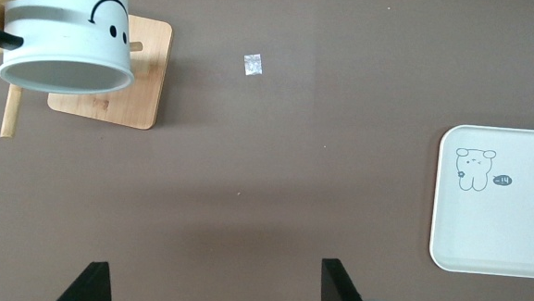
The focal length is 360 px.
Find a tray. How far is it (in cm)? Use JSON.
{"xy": [483, 207], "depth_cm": 53.3}
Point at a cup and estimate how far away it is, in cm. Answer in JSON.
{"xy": [64, 38], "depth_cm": 24.1}
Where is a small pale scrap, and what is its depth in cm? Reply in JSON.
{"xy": [253, 64], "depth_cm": 53.1}
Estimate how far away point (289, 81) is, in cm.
53.2
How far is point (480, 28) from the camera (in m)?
0.52
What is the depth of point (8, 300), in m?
0.55
